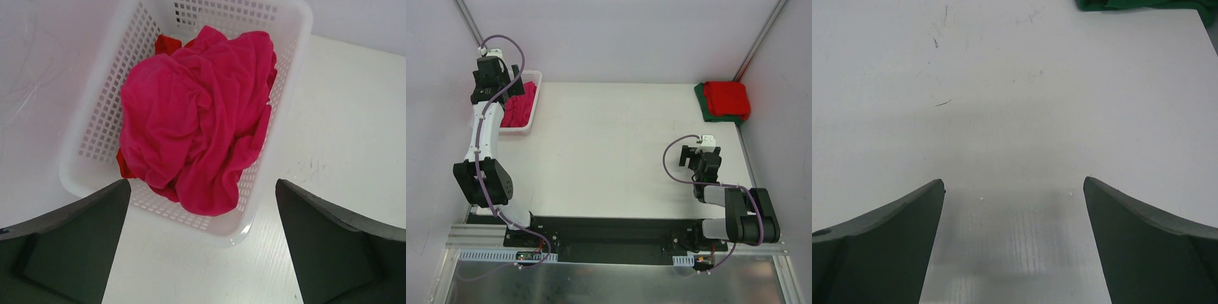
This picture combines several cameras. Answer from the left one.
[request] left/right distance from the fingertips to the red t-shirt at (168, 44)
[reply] 5.8 centimeters left.
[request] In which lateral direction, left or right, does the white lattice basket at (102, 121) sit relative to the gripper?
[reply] Left.
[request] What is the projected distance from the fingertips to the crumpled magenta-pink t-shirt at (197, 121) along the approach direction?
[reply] Roughly 16.3 centimeters.
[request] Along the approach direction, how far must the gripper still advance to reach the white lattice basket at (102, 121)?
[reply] Roughly 19.1 centimeters.
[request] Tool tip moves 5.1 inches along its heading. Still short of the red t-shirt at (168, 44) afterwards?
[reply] Yes.
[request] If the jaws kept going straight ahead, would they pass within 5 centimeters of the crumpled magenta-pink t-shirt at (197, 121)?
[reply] No.
